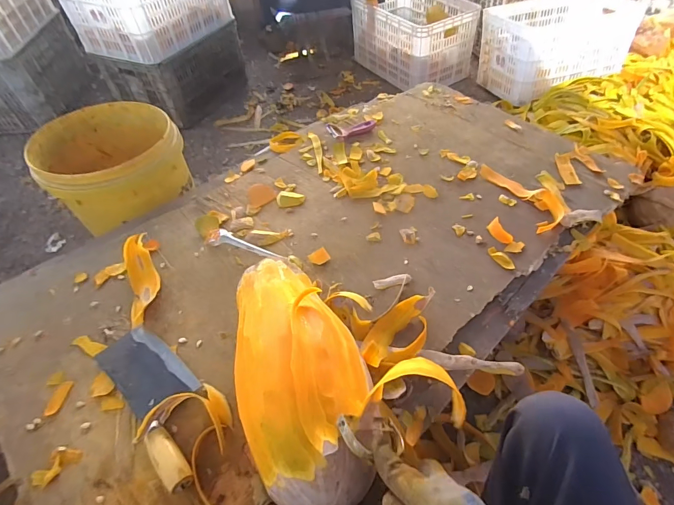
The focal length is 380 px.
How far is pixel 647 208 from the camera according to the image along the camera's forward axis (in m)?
0.99

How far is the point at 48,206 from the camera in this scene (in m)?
1.45

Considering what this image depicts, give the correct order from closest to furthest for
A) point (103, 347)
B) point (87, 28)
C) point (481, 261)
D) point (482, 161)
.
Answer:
point (103, 347) → point (481, 261) → point (482, 161) → point (87, 28)

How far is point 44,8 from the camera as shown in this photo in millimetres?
1759

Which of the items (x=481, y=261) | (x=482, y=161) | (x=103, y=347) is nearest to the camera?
(x=103, y=347)

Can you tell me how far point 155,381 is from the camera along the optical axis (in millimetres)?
569

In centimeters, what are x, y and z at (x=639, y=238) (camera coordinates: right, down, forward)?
(77.5, -3.8, 89.6)

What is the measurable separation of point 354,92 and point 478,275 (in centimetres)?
134.5

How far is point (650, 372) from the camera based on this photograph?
771 millimetres

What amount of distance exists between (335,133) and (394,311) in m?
0.51

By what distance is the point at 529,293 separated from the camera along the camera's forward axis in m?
0.65

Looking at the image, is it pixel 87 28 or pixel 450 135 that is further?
pixel 87 28

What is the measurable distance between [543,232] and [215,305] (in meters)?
0.63

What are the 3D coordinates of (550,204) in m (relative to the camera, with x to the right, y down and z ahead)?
(0.447, -0.099, 0.748)

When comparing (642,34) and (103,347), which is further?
(642,34)

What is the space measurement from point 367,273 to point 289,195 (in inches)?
10.05

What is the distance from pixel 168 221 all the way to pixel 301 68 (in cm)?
141.2

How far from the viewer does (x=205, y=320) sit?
2.109 ft

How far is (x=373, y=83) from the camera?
1.81 meters

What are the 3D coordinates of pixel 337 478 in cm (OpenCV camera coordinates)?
(0.2, 20.4, 34.1)

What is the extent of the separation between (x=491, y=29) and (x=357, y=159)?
106.0 centimetres

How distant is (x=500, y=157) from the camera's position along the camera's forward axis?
880 mm
